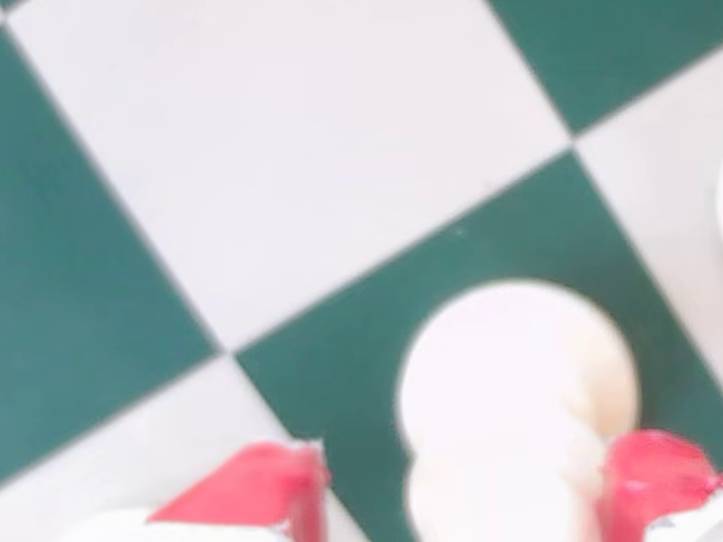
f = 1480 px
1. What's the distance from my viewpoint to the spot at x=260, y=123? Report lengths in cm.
13.0
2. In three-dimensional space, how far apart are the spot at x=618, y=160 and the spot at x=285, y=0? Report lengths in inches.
1.3
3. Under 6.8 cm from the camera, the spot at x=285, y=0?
no
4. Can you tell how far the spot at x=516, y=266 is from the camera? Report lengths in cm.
13.1
